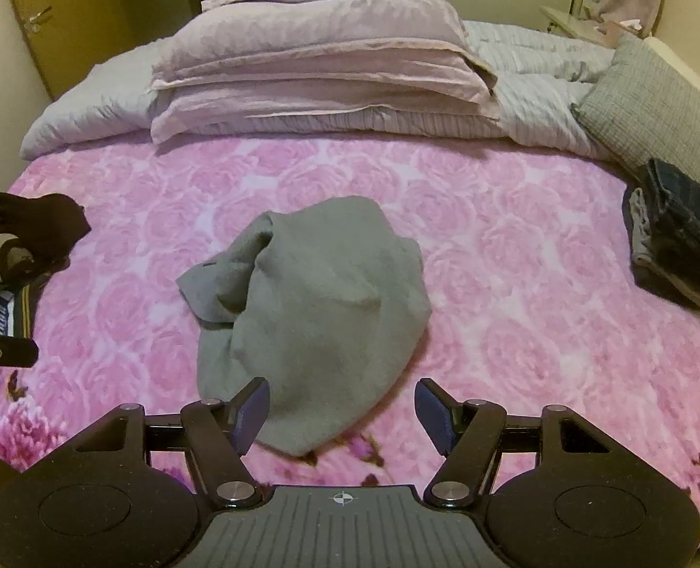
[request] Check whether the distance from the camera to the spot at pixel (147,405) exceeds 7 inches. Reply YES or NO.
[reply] YES
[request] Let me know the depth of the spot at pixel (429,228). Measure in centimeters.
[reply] 60.2 centimeters
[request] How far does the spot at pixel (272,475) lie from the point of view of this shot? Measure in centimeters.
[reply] 37.7 centimeters
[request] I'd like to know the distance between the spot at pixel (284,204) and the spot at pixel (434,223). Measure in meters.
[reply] 0.266 meters
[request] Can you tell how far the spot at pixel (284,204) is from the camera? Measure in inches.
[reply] 25.3 inches
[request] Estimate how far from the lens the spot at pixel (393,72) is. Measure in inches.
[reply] 24.4 inches
